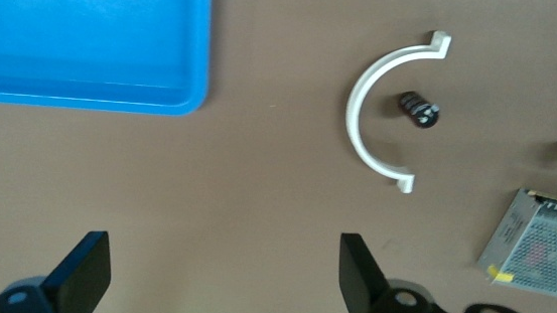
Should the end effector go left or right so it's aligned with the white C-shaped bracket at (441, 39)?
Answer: Right.
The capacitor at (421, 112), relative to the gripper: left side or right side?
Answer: Right.
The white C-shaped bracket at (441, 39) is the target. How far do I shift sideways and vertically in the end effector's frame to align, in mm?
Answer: Right 219 millimeters, then up 112 millimeters.
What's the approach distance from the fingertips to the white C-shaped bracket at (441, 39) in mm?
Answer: 268 millimeters.
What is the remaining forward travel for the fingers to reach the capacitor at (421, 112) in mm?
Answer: 263 millimeters.
